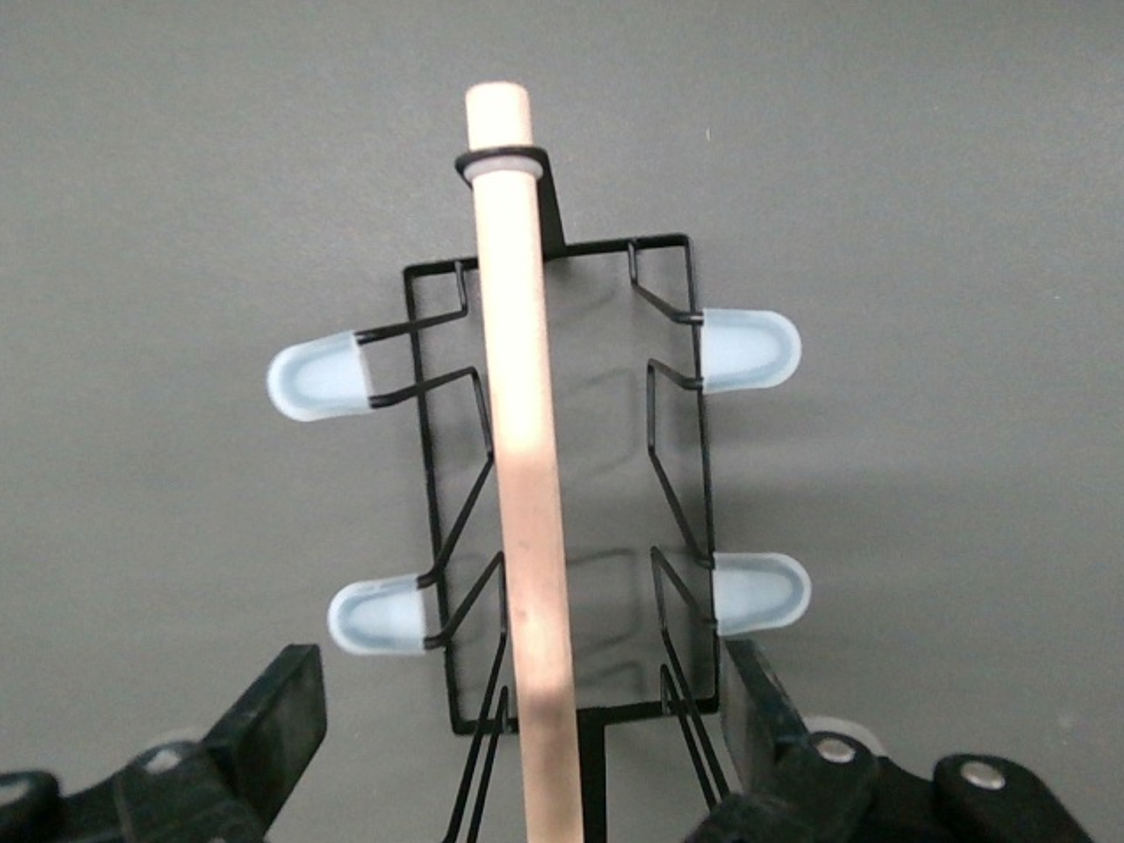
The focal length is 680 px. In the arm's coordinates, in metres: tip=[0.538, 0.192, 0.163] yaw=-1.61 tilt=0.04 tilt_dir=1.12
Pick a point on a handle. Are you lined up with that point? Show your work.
Handle: pixel (529, 475)
Spot straight below the gripper: (524, 686)
Offset right in the picture: about 0.004 m
Offset up in the picture: about 0.053 m
Picture right, in the arm's axes = (cos(yaw), sin(yaw)) = (cos(-1.61), sin(-1.61)) = (-0.039, -0.999)
Picture up, in the arm's axes = (-sin(yaw), cos(yaw)) = (0.999, -0.039)
Move = offset right * picture right + offset up * picture up = 0.004 * (-0.039, -0.999) + 0.053 * (0.999, -0.039) = (0.053, -0.006) m
Goal = tip + move = (0.538, 0.192) + (0.053, -0.006) = (0.591, 0.186) m
Distance to move = sqrt(0.053^2 + (-0.006)^2) = 0.053 m
Lined up (within 0.02 m)? 0.053 >= 0.02, so no
